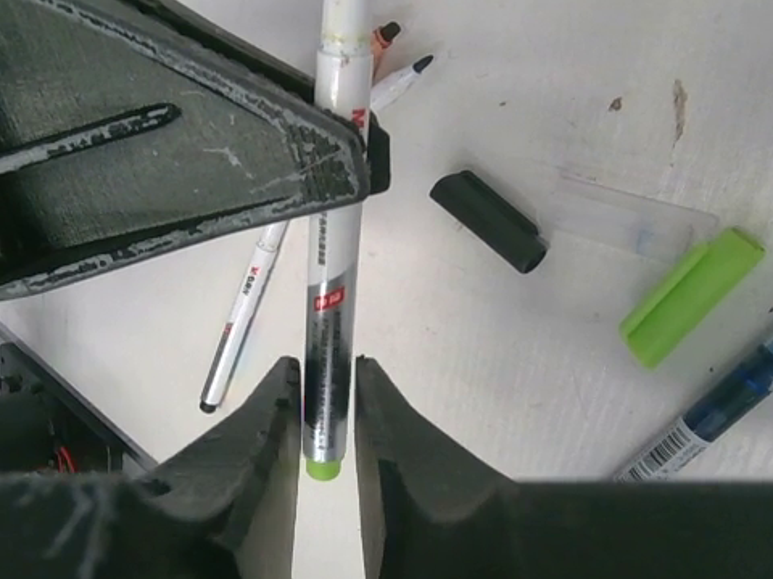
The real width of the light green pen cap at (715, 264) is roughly 1.3 cm.
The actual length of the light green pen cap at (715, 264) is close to 4.0 cm.
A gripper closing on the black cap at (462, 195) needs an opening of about 1.3 cm.
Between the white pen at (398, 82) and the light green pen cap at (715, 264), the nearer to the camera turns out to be the light green pen cap.
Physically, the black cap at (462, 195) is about 4.1 cm in length.
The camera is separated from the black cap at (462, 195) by 20.0 cm.
